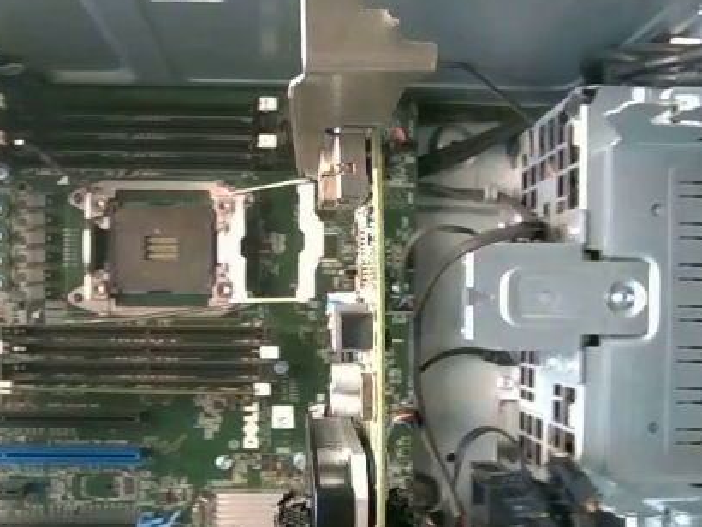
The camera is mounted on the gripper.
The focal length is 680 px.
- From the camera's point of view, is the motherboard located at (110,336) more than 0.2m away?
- Yep
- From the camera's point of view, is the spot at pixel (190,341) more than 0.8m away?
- Nope
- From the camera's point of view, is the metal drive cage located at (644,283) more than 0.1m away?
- Yep
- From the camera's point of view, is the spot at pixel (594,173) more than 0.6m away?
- Nope
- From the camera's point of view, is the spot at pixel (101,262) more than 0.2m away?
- Yep
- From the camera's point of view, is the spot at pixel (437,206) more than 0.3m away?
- Yep
